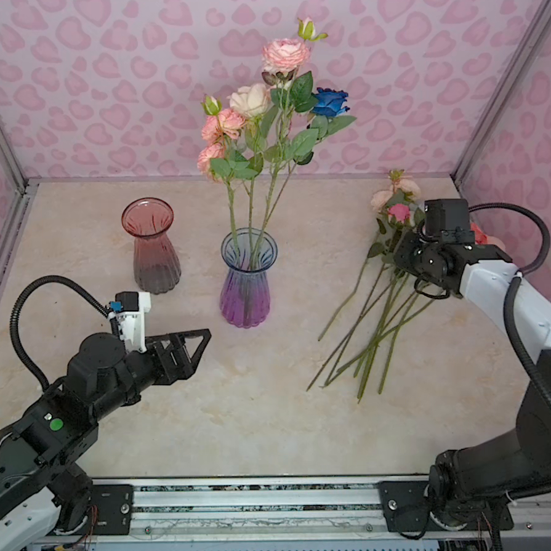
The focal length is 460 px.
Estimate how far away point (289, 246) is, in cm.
109.7
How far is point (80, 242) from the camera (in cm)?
111.4
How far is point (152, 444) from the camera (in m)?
0.82
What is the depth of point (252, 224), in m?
0.83
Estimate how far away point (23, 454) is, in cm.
53.8
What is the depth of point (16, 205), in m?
1.25
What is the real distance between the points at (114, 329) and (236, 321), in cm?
33.7
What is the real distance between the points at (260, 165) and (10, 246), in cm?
68.0
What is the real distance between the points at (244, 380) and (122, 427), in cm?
24.0
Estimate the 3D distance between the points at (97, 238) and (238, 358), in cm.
45.1
